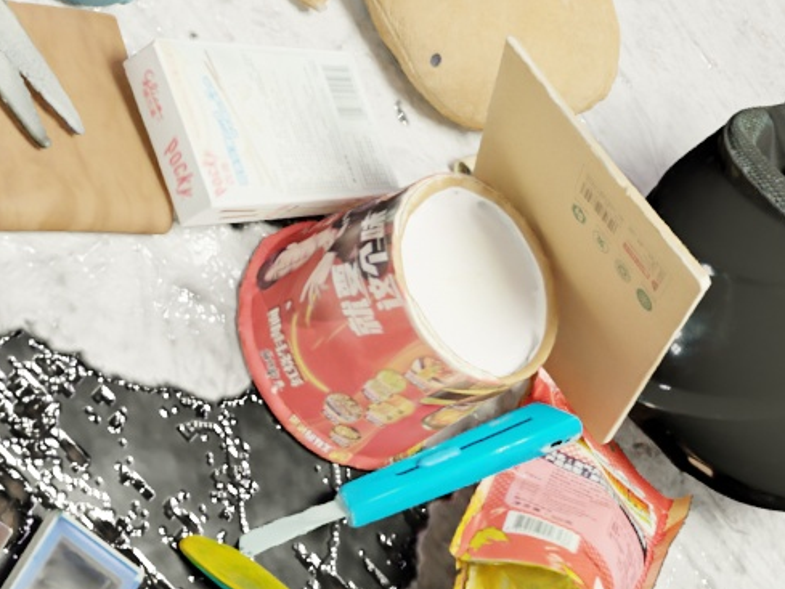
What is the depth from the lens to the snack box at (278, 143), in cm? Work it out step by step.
Edges: (126, 61), (398, 186)
Real span across the view ≈ 15.3 cm
Span in the image = sqrt((398 - 126)^2 + (186 - 61)^2) = 299 px
Focal length ≈ 1470 px
Distance from the camera = focal length * real span / span in the image = 1470 * 15.3 / 299 = 75.2 cm
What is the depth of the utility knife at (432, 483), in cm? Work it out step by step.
Edges: (240, 551), (572, 414)
Real span across the view ≈ 18.1 cm
Span in the image = sqrt((572 - 240)^2 + (551 - 414)^2) = 359 px
Distance from the camera = focal length * real span / span in the image = 1470 * 18.1 / 359 = 74.1 cm
